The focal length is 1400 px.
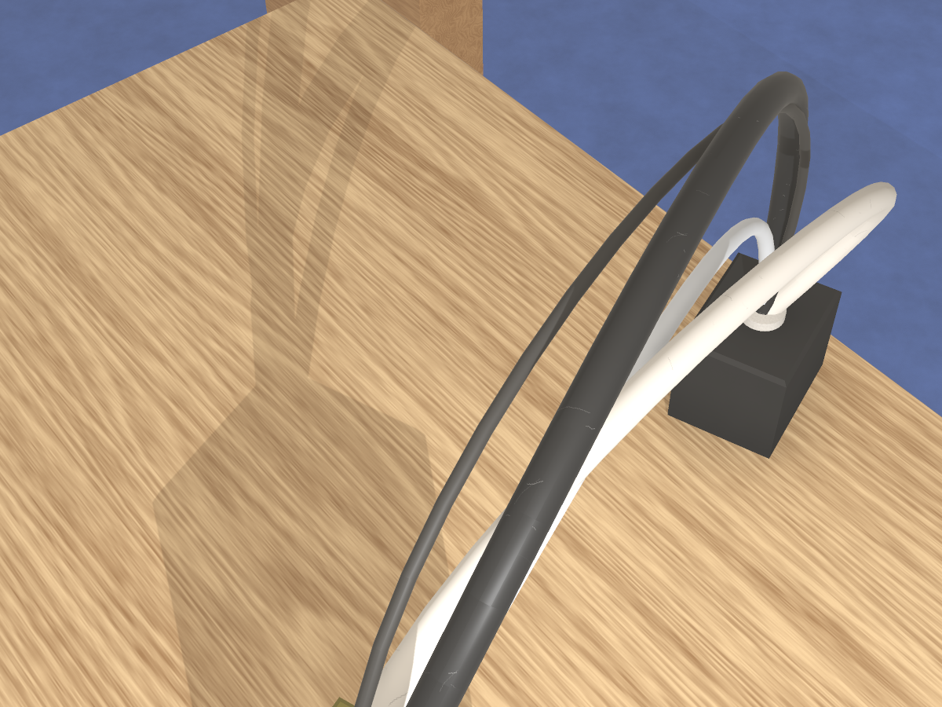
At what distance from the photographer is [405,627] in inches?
24.97

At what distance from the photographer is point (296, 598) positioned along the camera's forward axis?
2.116 feet

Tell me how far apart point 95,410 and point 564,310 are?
41.4 cm

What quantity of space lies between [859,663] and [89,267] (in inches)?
18.17

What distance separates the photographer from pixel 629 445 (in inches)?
27.59

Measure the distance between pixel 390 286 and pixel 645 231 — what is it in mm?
151

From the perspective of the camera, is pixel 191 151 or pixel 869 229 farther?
pixel 191 151

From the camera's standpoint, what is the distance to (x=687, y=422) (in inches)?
27.82

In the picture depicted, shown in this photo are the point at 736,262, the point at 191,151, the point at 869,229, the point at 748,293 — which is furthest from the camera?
the point at 191,151

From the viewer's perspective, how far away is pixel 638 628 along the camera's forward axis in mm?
632

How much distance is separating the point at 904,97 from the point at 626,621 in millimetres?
1472

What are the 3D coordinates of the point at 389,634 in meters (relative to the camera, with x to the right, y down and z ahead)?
(-0.021, 0.073, 0.362)

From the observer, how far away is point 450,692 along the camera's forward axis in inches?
13.44

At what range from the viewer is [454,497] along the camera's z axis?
357 mm

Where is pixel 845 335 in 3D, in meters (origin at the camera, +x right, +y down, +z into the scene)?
(0.437, -0.021, 1.636)

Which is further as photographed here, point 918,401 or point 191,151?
point 191,151

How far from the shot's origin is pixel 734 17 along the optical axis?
6.730ft

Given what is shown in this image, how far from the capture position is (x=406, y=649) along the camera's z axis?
15.60 inches

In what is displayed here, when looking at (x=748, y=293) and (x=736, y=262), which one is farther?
(x=736, y=262)

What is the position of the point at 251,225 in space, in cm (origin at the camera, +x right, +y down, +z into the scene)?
(-12.7, -7.4, 81.0)

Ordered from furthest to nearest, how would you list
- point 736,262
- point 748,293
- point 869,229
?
point 736,262 → point 869,229 → point 748,293

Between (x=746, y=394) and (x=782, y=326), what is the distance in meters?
0.038
